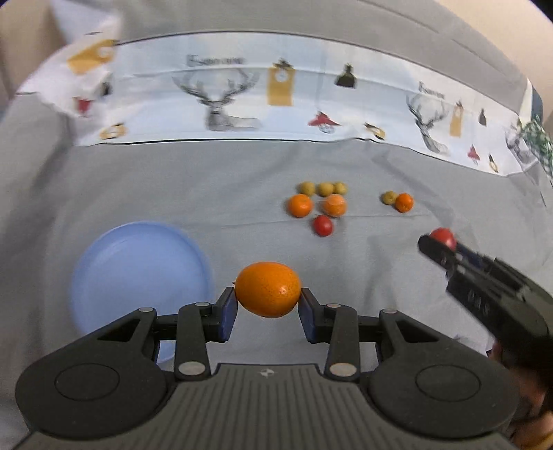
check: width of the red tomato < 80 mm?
yes
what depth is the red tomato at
approximately 391 mm
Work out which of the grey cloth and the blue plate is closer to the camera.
the blue plate
